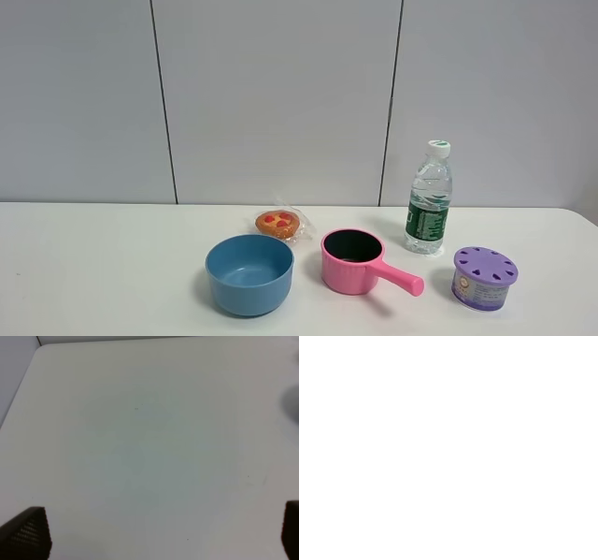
the bare white table seen at x=140, y=429 distance from lens - 0.395 metres
depth order pixel x=177, y=532 vs pixel x=47, y=383 - farther - Pixel x=47, y=383
pixel x=82, y=376 depth from viewpoint - 0.503 metres
pixel x=40, y=365 observed depth - 0.540 metres
Distance (pixel x=82, y=376, the bare white table seen at x=140, y=429) - 0.206 metres
